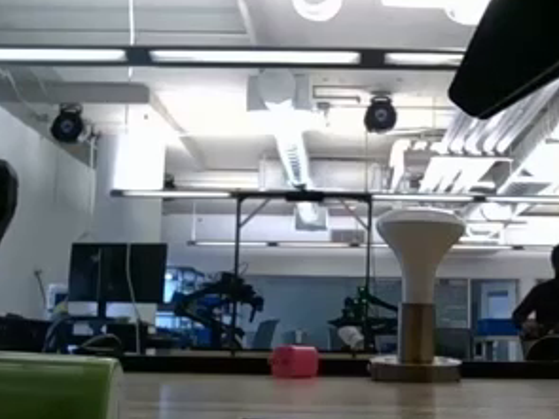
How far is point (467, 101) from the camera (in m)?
0.176
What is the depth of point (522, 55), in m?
0.164
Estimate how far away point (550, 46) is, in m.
0.160
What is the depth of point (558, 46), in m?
0.159
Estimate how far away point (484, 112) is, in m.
0.176
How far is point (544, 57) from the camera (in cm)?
16.2
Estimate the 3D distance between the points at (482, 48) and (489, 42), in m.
0.002
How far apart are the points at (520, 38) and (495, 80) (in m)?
0.012
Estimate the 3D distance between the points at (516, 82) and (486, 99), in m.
0.009
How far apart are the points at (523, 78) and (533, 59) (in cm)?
0.5
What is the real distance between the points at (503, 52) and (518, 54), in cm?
0.4
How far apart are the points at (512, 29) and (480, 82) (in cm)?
1.6
